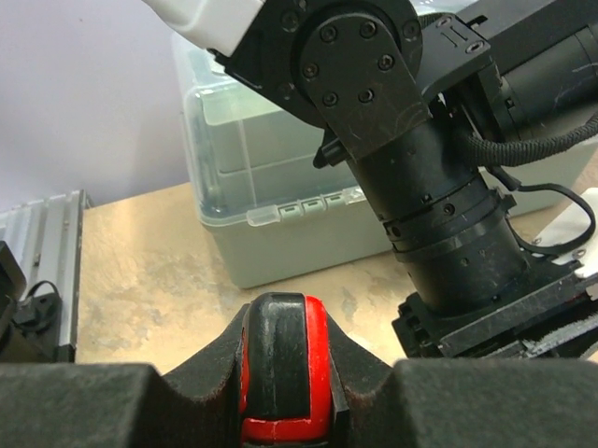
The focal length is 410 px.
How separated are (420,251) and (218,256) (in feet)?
0.997

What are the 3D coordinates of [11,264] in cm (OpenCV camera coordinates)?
(-21.2, 3.0, 29.1)

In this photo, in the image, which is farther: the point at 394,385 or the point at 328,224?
the point at 328,224

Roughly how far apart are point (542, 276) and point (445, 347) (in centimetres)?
5.6

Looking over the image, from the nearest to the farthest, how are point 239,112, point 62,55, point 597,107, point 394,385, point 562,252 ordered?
point 394,385
point 597,107
point 562,252
point 239,112
point 62,55

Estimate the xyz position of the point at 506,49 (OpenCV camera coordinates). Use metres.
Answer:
(0.084, -0.071, 0.165)

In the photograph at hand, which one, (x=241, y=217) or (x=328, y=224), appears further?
(x=328, y=224)

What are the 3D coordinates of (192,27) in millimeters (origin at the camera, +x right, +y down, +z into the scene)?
(-37, -68, 139)

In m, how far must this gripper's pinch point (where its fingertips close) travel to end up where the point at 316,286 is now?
0.272

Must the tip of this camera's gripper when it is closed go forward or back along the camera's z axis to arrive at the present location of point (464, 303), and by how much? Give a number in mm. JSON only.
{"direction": "forward", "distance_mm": 49}

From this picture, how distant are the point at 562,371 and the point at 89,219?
575mm

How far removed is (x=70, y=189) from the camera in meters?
0.562

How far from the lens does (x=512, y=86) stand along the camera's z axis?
170 millimetres

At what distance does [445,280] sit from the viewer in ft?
0.643

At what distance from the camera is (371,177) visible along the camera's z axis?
0.191 m

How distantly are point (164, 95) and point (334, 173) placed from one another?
308 millimetres

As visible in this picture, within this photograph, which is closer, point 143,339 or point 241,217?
point 241,217

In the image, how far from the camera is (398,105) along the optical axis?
0.510ft

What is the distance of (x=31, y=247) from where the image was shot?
1.599ft

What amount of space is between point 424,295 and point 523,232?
1.006 feet

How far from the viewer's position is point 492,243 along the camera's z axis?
18.9cm

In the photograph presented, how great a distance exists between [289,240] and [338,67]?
23.5cm

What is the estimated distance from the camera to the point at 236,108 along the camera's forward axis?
0.290 m

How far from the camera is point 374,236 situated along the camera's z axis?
16.00 inches

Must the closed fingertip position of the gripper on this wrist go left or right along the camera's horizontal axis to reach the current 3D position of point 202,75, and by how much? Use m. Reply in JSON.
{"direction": "left", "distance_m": 0.067}

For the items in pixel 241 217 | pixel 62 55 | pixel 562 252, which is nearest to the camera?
pixel 562 252

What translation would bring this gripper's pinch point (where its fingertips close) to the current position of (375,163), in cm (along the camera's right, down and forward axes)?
(3.9, -5.5, 3.7)
